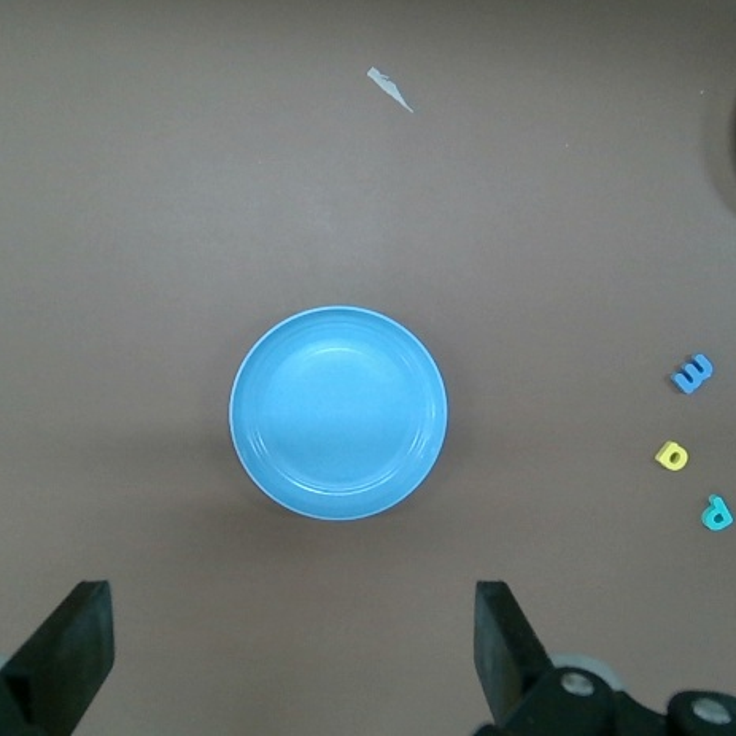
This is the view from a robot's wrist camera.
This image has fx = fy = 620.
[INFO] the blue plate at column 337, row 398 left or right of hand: right
